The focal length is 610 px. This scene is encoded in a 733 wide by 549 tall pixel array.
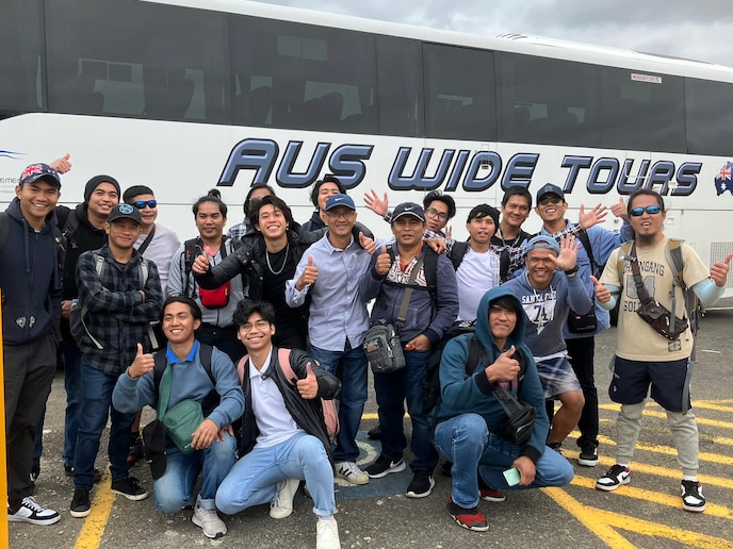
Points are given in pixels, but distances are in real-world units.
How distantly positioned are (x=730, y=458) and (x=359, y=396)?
2552 mm

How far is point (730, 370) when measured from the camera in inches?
262

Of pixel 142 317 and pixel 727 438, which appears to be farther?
pixel 727 438

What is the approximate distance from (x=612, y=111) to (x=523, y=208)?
5.36 meters

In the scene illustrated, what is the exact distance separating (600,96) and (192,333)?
7.20 m

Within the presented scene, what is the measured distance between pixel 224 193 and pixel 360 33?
7.87ft

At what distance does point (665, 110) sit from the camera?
29.5ft

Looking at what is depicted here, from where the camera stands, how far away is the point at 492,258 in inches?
154

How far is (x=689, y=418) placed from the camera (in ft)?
11.2

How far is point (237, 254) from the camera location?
345 cm

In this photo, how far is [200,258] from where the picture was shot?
3335mm

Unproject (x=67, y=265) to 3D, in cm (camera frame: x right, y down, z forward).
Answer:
(-174, -5, 344)

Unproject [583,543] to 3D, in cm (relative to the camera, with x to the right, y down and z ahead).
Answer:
(105, 130, 298)

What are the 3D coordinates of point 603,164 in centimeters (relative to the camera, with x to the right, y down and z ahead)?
(320, -149, 843)

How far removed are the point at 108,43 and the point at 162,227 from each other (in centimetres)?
269

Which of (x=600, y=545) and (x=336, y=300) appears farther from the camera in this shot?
(x=336, y=300)

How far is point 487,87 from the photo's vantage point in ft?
24.9

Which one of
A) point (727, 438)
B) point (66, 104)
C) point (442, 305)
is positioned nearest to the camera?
point (442, 305)

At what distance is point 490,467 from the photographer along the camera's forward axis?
10.9ft

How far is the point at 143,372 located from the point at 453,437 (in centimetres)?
161

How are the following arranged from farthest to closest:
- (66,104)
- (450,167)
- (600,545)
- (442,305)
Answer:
1. (450,167)
2. (66,104)
3. (442,305)
4. (600,545)

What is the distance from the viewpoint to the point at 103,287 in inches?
124

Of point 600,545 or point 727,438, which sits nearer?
point 600,545
